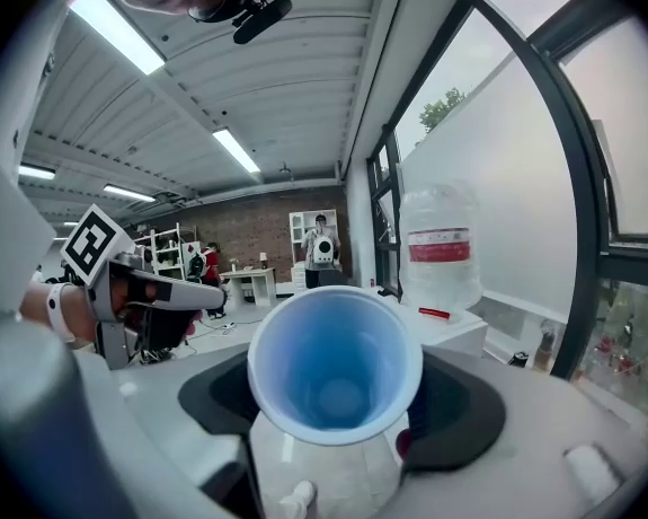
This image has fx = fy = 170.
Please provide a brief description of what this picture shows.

A gripper holds a cup in a bright indoor workspace with large windows, a clear plastic water container, and people in the background.

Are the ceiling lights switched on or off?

Switched on.

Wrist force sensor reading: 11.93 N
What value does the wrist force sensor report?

11.93 N

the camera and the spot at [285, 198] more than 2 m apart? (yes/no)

Yes

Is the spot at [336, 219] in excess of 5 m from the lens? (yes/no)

No

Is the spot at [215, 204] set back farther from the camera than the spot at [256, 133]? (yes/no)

Yes

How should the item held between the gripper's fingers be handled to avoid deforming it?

Grip it gently, without squeezing hard.

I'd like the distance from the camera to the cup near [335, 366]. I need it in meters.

That's 0.11 m.

